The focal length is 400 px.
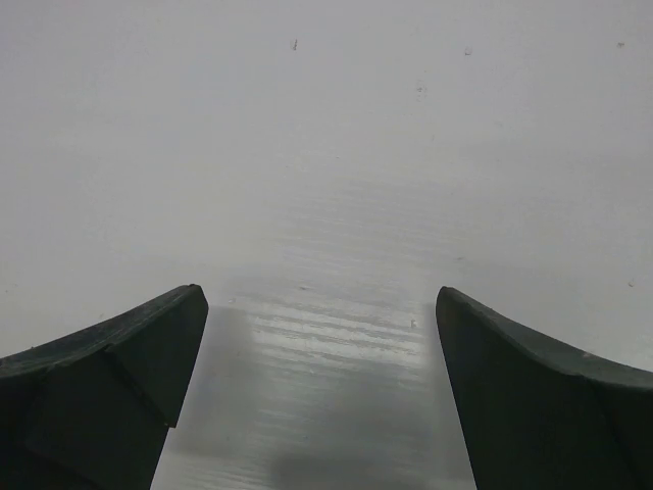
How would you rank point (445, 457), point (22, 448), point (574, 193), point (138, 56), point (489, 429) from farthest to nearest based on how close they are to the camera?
point (138, 56) → point (574, 193) → point (445, 457) → point (489, 429) → point (22, 448)

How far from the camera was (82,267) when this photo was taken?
0.185m

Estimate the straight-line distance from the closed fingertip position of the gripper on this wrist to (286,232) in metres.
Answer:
0.044

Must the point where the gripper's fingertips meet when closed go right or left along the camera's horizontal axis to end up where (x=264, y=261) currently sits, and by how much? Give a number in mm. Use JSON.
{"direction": "left", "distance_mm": 25}

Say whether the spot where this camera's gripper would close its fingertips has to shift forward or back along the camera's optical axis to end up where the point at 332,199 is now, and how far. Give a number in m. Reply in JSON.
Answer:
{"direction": "forward", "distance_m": 0.036}

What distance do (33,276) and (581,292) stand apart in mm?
244

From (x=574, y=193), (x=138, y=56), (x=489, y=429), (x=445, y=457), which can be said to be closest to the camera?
(x=489, y=429)

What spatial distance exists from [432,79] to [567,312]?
0.421 feet

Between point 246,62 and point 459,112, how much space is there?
116 millimetres

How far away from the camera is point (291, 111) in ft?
0.667

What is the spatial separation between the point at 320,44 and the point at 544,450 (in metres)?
0.211

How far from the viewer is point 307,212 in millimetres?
185

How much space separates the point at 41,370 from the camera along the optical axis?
0.232ft

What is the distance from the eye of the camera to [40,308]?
18.0 cm

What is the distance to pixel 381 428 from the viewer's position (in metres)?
0.154

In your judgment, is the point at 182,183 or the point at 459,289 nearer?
the point at 459,289

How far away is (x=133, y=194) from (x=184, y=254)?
4.4cm

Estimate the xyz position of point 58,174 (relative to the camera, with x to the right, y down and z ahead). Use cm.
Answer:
(-13.9, -3.8, 20.2)

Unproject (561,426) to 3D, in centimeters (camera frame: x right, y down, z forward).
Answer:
(4.0, 3.1, 6.8)

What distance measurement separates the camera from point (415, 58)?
20.8 centimetres

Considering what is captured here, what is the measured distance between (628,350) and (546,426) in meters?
0.113

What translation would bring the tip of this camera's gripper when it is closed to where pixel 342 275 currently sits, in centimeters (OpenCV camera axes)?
(1.0, -0.5, 2.5)

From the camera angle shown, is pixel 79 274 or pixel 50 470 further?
pixel 79 274

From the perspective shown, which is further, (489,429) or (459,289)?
(459,289)

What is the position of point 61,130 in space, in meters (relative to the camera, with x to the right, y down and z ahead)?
(-0.144, -0.063, 0.211)

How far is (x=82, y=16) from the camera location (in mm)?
236

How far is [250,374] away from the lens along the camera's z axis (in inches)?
6.45
